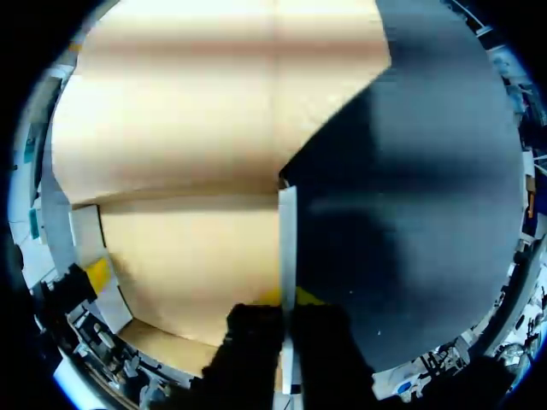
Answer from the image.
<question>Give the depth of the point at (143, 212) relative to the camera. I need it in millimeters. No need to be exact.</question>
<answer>Around 110 mm</answer>
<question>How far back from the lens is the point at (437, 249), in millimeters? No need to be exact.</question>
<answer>Around 105 mm</answer>
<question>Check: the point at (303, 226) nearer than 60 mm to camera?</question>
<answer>Nope</answer>
